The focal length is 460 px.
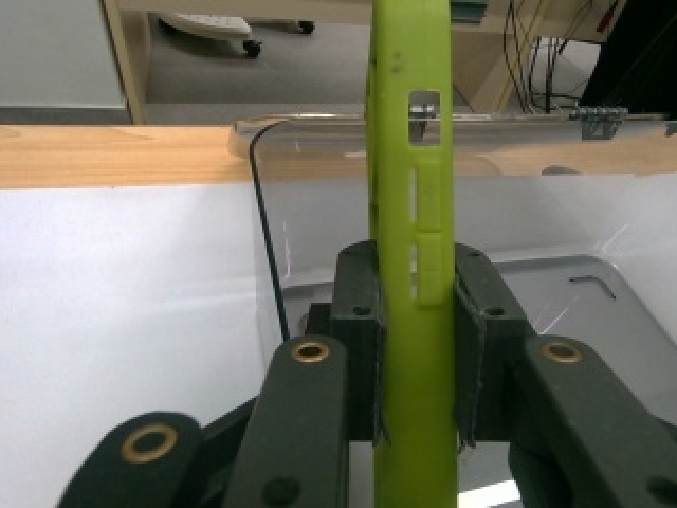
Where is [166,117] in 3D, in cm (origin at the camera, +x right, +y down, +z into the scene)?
(-52.5, -41.8, 142.2)

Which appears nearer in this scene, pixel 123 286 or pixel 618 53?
pixel 123 286

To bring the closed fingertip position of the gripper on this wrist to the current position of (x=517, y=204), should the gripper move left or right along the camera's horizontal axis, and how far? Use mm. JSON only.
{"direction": "right", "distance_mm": 81}

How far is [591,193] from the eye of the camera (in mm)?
251

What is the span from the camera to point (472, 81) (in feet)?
5.52

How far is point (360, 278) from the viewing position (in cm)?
9.2

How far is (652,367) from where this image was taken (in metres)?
0.23

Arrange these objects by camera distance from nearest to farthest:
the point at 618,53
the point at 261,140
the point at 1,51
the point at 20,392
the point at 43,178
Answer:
1. the point at 261,140
2. the point at 20,392
3. the point at 43,178
4. the point at 1,51
5. the point at 618,53

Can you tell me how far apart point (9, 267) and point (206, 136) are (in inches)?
6.71

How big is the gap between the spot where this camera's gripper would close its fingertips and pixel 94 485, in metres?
0.08

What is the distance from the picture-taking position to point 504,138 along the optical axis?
204mm

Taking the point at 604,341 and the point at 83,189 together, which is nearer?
the point at 604,341

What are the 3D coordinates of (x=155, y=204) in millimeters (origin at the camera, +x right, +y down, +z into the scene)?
(-107, -29, 273)

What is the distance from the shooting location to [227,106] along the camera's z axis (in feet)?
4.93

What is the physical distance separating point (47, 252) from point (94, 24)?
114.4 cm

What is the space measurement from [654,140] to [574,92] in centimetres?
186.5

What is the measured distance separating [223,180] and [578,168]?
22.3 cm

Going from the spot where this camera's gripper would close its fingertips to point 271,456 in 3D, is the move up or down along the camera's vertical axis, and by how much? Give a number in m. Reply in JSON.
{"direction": "down", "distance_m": 0.017}

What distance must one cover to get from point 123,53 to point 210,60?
0.53m

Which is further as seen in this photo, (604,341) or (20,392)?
(604,341)

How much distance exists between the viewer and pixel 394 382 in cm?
9.0

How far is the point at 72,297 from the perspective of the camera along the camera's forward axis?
0.22 m

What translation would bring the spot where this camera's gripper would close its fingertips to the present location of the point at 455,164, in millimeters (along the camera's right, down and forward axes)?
(38, -48, 98)

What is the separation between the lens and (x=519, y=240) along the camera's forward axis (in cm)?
27.7

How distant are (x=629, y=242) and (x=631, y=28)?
1.23m

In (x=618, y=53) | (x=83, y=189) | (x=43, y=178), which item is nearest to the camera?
(x=83, y=189)

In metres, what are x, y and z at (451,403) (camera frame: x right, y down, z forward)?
(0.022, 0.029, 0.089)
